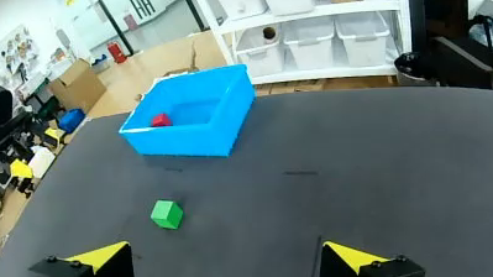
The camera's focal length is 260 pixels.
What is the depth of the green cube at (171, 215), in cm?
37.4
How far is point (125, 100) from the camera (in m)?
2.64
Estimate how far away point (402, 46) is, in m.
1.18
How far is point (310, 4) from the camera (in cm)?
113.2
